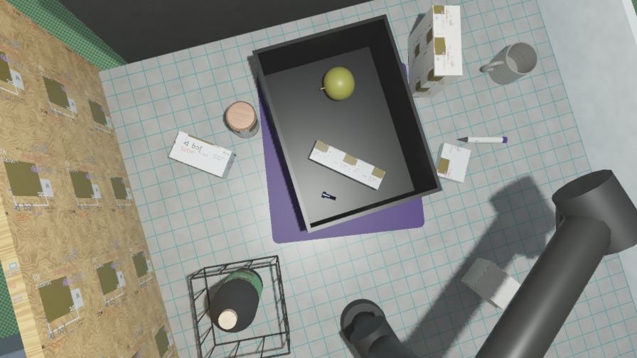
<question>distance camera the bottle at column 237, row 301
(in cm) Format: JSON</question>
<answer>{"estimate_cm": 78.1}</answer>
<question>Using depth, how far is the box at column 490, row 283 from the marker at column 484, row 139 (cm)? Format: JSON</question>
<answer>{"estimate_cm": 35.4}</answer>
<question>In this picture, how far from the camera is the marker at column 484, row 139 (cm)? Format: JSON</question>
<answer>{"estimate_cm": 109.7}</answer>
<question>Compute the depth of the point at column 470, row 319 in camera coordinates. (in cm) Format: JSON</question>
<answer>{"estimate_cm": 108.3}</answer>
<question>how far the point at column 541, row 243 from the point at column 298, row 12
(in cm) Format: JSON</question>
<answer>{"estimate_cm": 100.4}</answer>
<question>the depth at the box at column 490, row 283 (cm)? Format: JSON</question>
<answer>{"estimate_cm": 101.3}</answer>
